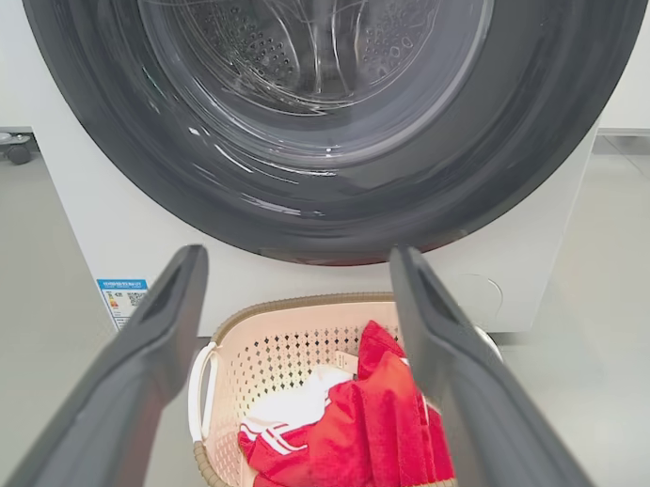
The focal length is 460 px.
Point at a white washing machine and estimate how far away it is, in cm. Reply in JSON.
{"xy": [318, 34], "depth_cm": 45.3}
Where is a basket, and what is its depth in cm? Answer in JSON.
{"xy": [280, 337], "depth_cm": 52.4}
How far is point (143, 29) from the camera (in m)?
0.419
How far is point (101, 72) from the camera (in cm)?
41.5
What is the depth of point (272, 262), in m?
0.539
